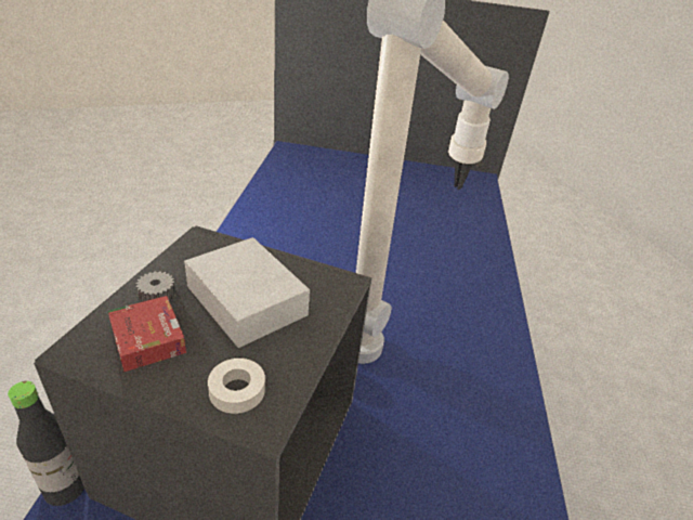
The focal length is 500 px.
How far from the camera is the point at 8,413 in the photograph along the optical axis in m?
1.679

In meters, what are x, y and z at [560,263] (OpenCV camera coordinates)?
(1.153, 0.020, 2.702)

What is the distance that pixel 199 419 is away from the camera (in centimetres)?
54.3

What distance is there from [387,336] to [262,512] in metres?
0.558

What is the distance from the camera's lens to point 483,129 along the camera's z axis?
1041 millimetres

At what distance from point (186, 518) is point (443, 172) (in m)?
1.403

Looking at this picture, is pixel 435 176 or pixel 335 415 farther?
pixel 435 176

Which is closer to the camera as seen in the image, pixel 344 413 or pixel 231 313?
pixel 231 313

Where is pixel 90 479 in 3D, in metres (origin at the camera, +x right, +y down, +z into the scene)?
(-0.367, 0.314, 0.718)

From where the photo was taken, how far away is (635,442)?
182.2cm

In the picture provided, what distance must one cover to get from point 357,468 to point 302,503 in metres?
0.112

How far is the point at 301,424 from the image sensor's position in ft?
2.921

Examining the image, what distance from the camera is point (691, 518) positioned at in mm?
1609

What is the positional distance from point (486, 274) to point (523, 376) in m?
0.341

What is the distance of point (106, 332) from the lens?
63.2 cm

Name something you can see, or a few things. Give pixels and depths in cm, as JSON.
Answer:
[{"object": "box", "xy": [146, 333], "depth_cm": 59.9}, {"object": "bottle", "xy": [44, 446], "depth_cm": 67.0}]

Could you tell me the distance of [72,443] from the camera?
2.202ft

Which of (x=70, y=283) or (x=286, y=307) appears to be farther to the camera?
(x=70, y=283)
